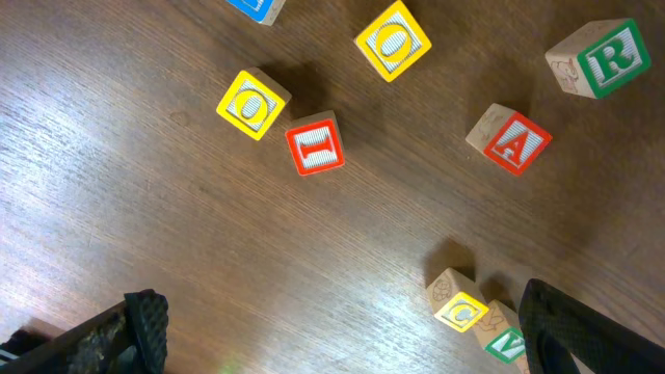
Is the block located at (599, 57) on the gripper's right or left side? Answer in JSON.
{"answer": "right"}
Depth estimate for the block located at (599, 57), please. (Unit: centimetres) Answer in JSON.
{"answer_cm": 17.9}
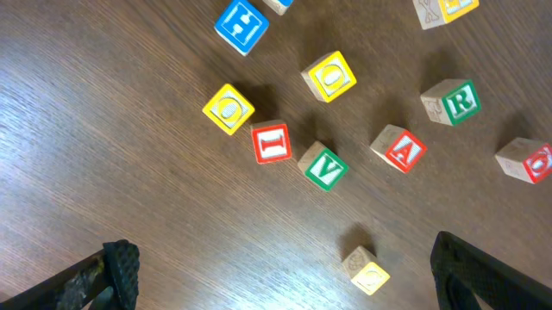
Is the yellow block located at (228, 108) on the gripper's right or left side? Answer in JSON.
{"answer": "left"}
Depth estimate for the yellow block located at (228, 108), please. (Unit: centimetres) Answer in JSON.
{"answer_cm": 22.2}
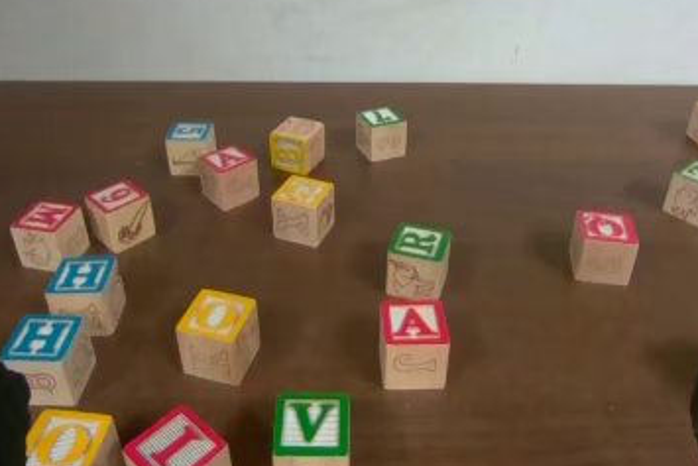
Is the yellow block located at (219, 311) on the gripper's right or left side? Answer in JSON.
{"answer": "left"}
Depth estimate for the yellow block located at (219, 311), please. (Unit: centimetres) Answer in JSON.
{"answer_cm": 31.1}
